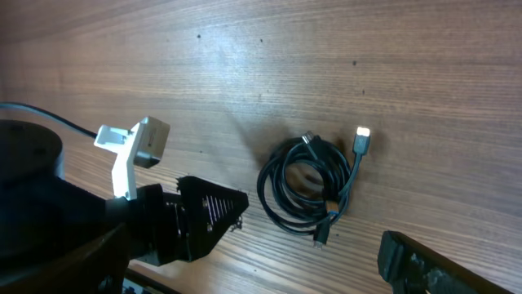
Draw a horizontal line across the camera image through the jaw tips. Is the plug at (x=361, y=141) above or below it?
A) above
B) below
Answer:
A)
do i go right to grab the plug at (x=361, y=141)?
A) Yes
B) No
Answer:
A)
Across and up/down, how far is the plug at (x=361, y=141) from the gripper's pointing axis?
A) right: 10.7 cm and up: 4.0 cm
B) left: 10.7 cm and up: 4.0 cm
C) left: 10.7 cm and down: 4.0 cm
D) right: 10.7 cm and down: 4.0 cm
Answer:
D)
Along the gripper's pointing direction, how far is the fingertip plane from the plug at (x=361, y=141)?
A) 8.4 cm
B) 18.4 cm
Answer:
B)
